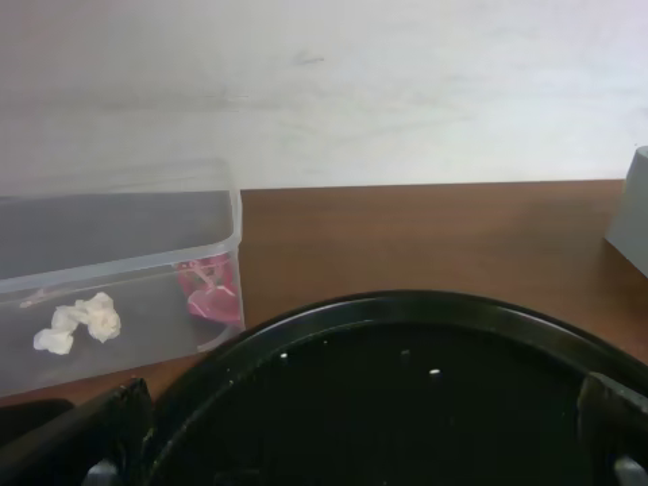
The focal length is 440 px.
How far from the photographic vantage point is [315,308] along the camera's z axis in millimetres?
352

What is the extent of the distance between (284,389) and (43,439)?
0.248 metres

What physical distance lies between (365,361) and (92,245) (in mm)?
310

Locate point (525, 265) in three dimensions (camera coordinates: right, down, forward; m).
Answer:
(0.206, 0.023, 0.428)

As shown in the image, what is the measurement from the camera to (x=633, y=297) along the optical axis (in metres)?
0.371

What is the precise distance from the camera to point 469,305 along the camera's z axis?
353 mm

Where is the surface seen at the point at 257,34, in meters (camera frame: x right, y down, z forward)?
(-0.077, -0.246, 0.526)

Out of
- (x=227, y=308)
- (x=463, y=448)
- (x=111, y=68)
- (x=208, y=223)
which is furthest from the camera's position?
(x=111, y=68)

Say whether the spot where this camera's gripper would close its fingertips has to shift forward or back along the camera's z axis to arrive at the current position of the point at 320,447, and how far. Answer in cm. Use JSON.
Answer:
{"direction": "forward", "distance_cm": 17.3}

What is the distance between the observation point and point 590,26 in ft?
1.641

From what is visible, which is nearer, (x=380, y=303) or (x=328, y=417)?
(x=328, y=417)

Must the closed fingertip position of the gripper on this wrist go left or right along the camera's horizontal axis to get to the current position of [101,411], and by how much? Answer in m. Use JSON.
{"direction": "left", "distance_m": 0.049}

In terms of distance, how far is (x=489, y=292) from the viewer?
1.299 feet

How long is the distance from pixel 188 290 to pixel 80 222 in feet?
0.716

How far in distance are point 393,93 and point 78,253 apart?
0.399 metres

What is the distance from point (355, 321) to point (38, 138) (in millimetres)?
503

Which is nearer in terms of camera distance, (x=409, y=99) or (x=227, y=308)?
(x=227, y=308)

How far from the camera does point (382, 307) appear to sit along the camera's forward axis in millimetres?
359

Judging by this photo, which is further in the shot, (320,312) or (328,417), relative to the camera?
(320,312)

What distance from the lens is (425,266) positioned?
1.437ft

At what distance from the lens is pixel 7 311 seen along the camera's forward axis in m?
0.284

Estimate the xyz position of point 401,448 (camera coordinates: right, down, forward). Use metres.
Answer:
(0.048, 0.125, 0.262)

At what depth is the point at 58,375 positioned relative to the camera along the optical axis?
32.7 cm

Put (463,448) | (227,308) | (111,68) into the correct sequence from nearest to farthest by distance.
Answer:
(463,448) → (227,308) → (111,68)

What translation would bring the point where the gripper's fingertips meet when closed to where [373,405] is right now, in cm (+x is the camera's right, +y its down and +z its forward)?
(2.5, 7.5, 19.6)

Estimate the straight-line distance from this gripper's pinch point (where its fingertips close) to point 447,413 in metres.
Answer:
0.214

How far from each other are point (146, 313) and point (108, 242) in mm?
191
